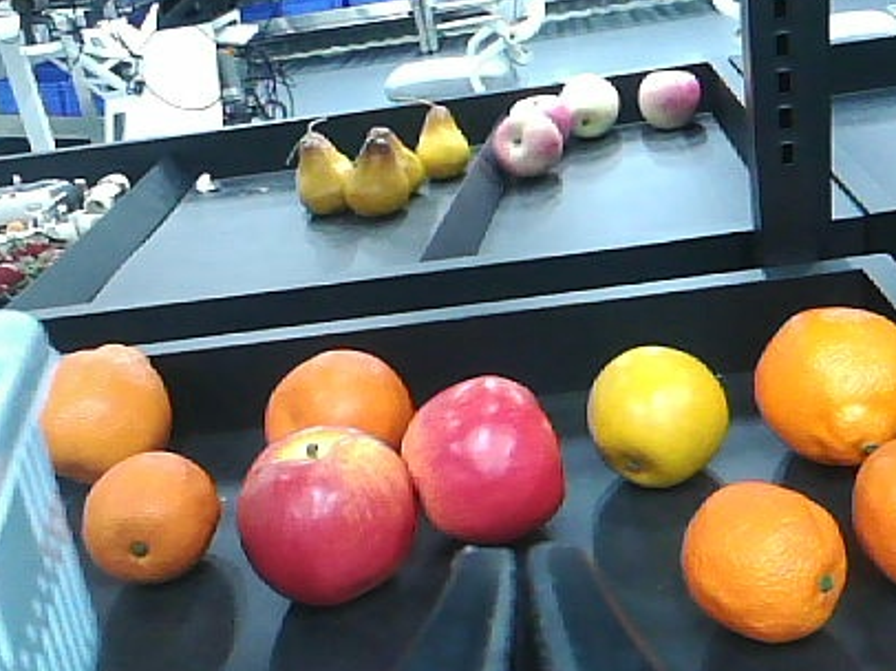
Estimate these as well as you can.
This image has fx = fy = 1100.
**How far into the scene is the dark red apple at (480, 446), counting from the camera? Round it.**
59 centimetres

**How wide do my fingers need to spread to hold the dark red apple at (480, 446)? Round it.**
8 centimetres

